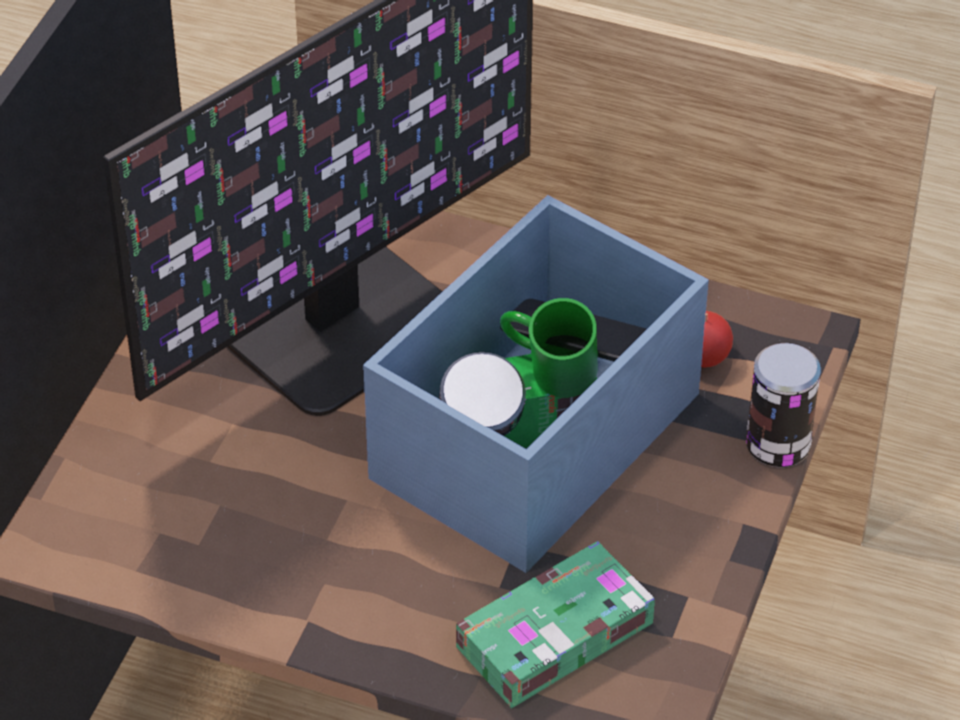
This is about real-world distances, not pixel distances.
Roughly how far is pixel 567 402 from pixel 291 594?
342 millimetres

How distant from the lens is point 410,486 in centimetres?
280.9

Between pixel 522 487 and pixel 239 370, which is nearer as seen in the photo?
pixel 522 487

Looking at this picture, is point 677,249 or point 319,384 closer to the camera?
point 319,384

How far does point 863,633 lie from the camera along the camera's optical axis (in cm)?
349.0

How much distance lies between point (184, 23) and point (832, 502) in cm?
134.8

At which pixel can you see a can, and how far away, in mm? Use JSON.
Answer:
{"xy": [782, 405], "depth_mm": 2789}

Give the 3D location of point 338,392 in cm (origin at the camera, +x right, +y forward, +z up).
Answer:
(-14.7, 291.9, -3.4)

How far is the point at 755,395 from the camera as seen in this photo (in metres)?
2.808

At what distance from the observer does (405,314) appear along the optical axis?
9.826ft

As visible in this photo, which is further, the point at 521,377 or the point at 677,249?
the point at 677,249

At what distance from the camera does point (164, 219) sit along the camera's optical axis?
2670mm

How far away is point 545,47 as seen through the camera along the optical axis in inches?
124.81

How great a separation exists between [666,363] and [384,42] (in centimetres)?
42.6

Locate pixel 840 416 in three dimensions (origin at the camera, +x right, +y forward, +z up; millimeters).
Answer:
(440, 3427, -69)

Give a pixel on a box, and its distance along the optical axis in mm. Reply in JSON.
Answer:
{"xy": [554, 624], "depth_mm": 2677}

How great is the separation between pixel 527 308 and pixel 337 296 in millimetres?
216

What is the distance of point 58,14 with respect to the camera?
2.797m

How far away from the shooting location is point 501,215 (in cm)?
338.9
